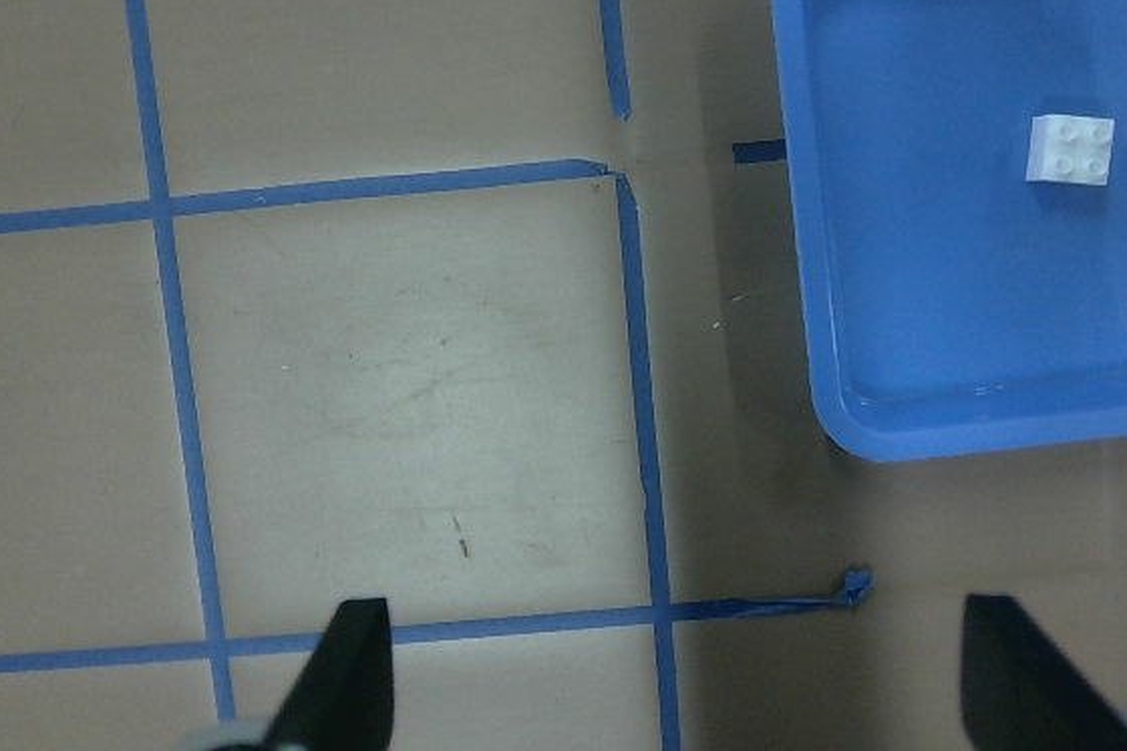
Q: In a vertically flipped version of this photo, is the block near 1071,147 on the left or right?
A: right
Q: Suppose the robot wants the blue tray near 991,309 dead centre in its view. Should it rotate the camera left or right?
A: right
